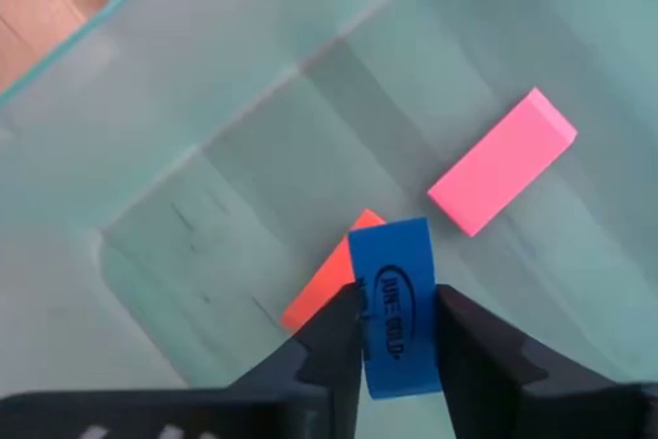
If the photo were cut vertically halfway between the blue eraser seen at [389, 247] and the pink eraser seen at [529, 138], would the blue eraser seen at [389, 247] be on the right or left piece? left
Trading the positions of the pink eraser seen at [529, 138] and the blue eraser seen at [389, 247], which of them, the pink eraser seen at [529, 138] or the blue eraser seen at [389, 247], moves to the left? the pink eraser
